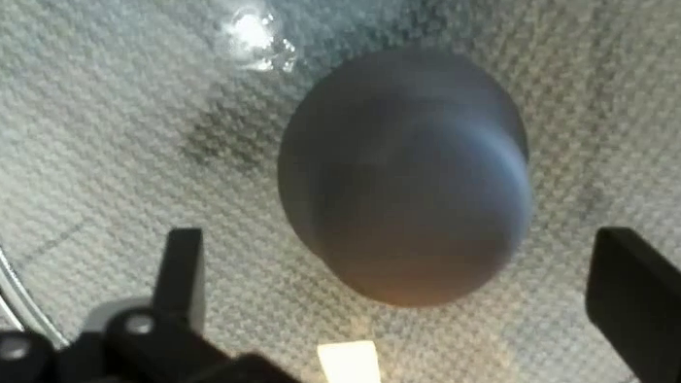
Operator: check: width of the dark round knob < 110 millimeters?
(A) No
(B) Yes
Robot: B
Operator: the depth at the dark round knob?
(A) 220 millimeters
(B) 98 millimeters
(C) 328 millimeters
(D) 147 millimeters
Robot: D
